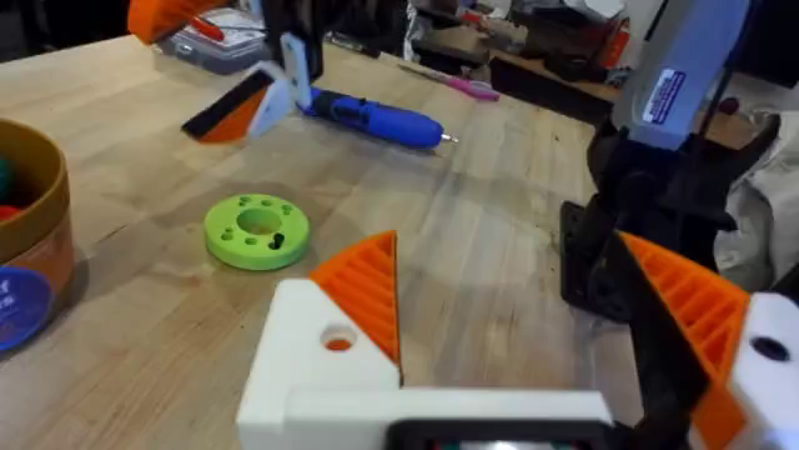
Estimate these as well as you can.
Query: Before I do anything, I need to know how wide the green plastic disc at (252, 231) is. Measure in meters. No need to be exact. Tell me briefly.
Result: Just about 0.08 meters.
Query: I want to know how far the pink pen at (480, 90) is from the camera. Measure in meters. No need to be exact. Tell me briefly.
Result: 0.88 meters from the camera.
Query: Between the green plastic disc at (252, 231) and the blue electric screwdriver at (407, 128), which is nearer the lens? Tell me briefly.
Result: the green plastic disc
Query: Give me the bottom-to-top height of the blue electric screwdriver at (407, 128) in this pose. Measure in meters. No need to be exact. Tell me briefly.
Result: It's 0.04 meters tall.
